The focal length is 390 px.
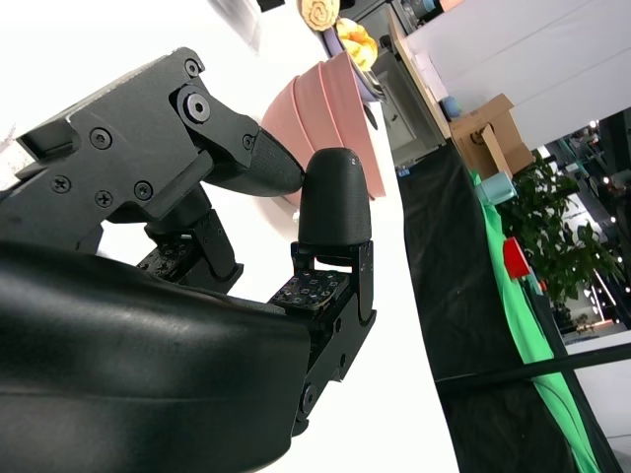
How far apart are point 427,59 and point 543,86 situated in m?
0.67

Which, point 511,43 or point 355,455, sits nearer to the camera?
point 355,455

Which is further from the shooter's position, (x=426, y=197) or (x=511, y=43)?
(x=511, y=43)

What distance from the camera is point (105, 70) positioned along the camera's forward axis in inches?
8.68

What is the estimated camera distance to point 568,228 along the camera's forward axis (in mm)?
3322

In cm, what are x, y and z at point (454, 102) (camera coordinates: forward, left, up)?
(203.4, -71.4, 71.4)

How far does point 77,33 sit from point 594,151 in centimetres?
583.3

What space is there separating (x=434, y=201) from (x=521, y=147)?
51.26 inches

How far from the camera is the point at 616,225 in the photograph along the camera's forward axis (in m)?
4.55

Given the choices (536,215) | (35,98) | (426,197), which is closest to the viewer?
(35,98)

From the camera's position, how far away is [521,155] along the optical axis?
2.02m

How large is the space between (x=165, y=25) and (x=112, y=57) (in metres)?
0.09

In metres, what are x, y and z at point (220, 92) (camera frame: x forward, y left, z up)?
(0.326, 0.082, 0.123)

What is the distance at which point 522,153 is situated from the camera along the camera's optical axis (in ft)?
6.61

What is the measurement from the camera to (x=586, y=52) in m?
1.93

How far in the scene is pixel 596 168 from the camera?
15.607 ft

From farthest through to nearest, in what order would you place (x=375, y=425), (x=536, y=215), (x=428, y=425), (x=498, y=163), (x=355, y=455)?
(x=536, y=215) → (x=498, y=163) → (x=428, y=425) → (x=375, y=425) → (x=355, y=455)

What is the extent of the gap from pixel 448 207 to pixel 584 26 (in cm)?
157.7

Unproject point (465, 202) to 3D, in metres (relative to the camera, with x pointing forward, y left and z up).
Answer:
(0.997, -0.379, 0.093)

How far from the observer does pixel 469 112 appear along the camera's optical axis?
6.969 feet

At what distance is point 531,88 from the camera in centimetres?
203.9

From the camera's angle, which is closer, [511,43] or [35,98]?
[35,98]

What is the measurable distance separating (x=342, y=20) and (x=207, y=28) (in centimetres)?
44.5
